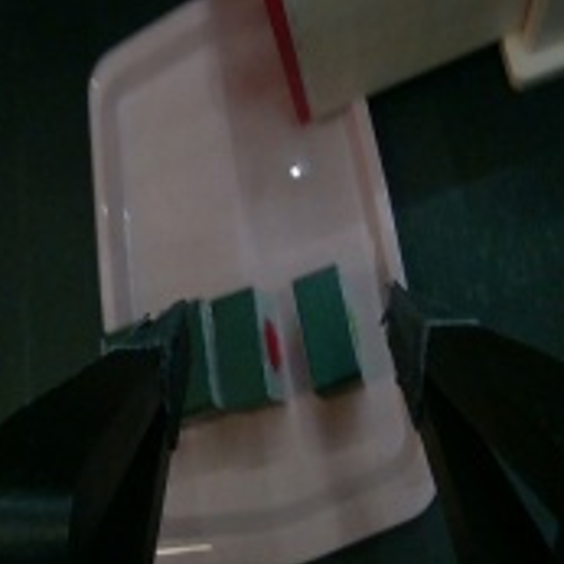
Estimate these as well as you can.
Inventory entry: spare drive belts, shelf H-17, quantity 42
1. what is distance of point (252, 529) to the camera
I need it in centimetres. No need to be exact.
approximately 23 centimeters
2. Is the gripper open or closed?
Open
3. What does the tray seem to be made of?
Probably plastic
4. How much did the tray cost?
Can't tell from the photo
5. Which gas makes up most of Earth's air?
Nitrogen
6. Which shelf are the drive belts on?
H-17
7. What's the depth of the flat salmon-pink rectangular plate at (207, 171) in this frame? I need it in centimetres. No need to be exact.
approximately 27 centimeters
